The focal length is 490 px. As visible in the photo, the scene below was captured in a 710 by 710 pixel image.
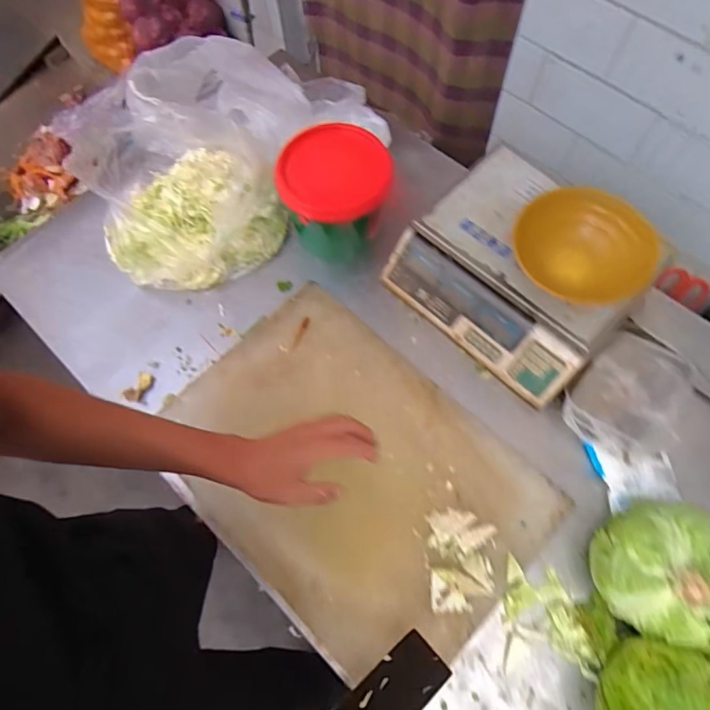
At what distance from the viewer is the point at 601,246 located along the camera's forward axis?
72.7cm

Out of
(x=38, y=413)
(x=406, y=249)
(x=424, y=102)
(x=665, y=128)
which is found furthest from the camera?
(x=424, y=102)

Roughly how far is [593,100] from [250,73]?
0.707 meters

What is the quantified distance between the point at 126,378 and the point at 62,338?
0.511ft

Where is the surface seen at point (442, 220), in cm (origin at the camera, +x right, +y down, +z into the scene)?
(14.8, -22.6, 82.3)

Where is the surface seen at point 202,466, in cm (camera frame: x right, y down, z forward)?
(-16.4, 12.1, 52.8)

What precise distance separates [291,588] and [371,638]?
0.128m

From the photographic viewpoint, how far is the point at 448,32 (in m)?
1.330

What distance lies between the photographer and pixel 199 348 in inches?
33.83

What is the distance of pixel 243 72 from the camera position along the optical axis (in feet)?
3.295

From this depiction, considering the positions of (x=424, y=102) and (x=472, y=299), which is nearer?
(x=472, y=299)

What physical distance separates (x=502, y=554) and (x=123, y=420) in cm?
52.8

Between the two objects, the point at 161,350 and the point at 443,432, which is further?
the point at 161,350

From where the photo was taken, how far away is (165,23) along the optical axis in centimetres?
174.4

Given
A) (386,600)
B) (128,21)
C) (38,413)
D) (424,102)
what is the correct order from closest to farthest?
(38,413)
(386,600)
(424,102)
(128,21)

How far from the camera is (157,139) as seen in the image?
962 mm

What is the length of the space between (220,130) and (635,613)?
0.988 metres

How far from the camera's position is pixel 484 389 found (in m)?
0.816

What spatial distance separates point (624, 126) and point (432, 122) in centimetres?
75.4

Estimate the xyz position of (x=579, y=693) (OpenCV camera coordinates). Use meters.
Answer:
(0.288, 0.435, 0.629)

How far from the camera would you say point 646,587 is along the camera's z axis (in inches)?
22.89

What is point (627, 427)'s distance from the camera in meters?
0.717

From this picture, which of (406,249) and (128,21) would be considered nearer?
(406,249)
